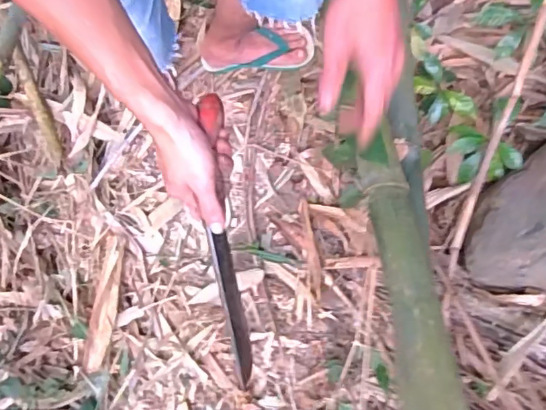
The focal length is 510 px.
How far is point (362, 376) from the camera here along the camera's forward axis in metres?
1.025

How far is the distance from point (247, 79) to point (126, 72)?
743mm

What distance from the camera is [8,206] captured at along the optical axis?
4.196 feet

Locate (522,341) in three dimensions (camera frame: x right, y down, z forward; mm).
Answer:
(413, 226, 845)

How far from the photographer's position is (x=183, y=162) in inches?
19.79

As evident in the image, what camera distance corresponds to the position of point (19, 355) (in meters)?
1.233

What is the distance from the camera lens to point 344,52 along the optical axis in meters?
0.459

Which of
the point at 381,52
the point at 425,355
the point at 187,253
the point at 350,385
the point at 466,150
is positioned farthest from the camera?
the point at 187,253

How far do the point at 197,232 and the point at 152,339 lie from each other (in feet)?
0.847

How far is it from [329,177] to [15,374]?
0.873 m

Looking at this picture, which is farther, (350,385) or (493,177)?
(350,385)

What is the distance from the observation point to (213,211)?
52.8cm

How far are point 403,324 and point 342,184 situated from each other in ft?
1.557

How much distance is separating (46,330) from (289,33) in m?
0.892

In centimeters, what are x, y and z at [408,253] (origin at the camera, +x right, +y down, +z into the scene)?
(16.8, 6.0, 63.4)

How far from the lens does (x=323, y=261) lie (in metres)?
1.019

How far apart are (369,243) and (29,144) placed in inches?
36.69

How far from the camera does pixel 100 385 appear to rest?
1.140 m

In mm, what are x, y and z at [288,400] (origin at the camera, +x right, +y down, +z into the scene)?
(32, 399, 1043)

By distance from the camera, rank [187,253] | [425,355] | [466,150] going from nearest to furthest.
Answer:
1. [425,355]
2. [466,150]
3. [187,253]

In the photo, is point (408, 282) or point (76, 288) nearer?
point (408, 282)

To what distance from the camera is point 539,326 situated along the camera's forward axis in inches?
32.86

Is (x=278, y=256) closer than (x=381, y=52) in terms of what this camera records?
No
